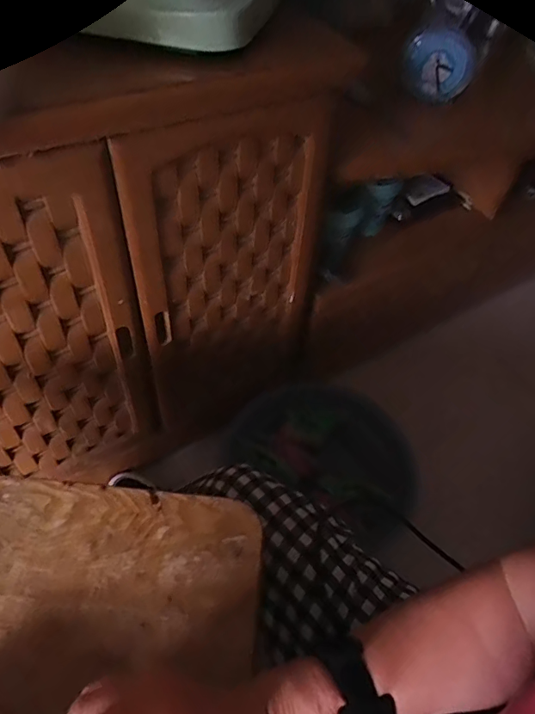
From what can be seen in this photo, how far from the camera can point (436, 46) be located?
822 mm

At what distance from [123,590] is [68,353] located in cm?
36.2

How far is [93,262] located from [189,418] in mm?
416

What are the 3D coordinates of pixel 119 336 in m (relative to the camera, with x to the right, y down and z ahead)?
(-0.203, -0.028, 0.658)

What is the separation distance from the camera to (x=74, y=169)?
1.538 feet

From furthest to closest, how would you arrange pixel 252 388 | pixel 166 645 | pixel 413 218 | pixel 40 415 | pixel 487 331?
pixel 413 218, pixel 487 331, pixel 252 388, pixel 40 415, pixel 166 645

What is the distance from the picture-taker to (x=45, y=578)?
36.1 centimetres

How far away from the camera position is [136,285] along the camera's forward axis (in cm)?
61.2

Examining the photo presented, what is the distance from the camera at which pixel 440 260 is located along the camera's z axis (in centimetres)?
122.3

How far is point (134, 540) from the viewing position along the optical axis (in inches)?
15.13

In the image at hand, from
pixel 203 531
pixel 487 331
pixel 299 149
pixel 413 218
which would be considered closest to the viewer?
pixel 203 531

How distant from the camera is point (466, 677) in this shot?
0.29 m

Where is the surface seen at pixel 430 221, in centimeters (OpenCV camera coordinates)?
(38.3, -31.8, 113.1)

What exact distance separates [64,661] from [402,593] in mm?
277

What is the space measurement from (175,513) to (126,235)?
1.060ft

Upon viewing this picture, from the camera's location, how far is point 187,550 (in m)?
0.38

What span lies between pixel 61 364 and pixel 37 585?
342 mm

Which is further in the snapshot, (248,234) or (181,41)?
(248,234)

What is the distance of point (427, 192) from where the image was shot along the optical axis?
3.558 ft

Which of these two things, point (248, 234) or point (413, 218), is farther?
point (413, 218)

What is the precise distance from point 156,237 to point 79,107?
0.554ft

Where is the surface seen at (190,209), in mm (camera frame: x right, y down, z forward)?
(-93, -178, 581)
